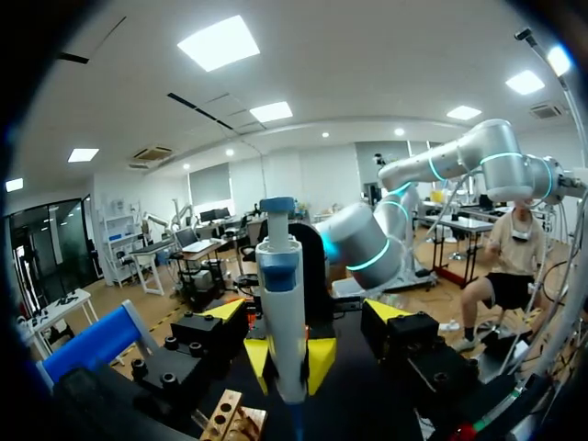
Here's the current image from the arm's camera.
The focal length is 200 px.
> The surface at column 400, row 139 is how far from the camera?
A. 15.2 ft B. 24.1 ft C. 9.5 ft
A
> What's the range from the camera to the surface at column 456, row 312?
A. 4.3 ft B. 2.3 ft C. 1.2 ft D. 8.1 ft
A
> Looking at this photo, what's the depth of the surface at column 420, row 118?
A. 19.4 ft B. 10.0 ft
B
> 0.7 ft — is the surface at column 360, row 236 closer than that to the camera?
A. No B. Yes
A
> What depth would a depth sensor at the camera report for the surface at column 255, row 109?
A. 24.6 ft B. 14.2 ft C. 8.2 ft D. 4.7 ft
C
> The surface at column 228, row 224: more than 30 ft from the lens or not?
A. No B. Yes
A
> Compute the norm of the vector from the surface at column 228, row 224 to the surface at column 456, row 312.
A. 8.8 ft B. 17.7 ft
B
